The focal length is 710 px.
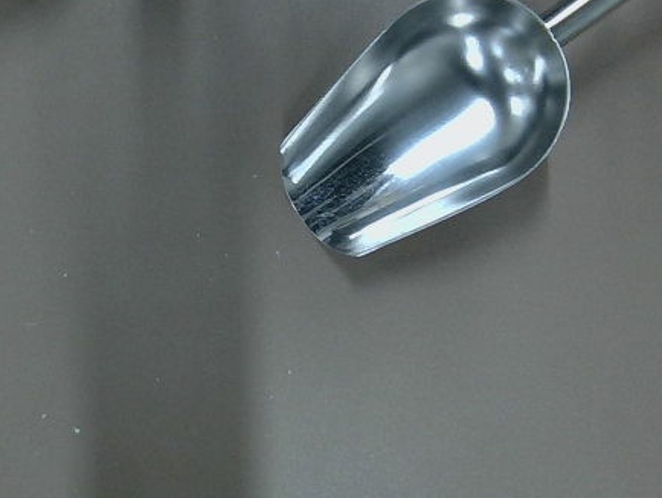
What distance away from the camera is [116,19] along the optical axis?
1.230 feet

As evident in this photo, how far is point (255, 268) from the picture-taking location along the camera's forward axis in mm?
370

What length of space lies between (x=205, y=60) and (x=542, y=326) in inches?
8.83

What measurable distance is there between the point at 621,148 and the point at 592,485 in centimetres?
17.3

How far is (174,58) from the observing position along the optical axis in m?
0.374

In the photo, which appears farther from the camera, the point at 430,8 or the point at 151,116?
the point at 151,116

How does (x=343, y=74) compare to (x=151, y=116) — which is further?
(x=151, y=116)

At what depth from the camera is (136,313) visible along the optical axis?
0.371m

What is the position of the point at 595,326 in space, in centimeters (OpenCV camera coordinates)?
(13.6, 4.0, 36.5)

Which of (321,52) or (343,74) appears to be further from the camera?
(321,52)

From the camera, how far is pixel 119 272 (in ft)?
1.219

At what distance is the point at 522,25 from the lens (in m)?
0.327

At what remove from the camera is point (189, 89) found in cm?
37.3

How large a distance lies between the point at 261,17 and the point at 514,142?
0.148 m

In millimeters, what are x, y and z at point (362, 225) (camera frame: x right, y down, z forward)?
(16, -12, 355)

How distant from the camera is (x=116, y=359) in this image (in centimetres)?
37.1

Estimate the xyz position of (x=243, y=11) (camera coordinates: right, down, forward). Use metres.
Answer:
(-0.047, -0.126, 0.373)

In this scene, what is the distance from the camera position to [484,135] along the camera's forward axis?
34.0cm

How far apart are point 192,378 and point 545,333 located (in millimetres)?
184

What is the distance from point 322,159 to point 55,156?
0.145 meters

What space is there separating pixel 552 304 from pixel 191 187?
0.649 ft
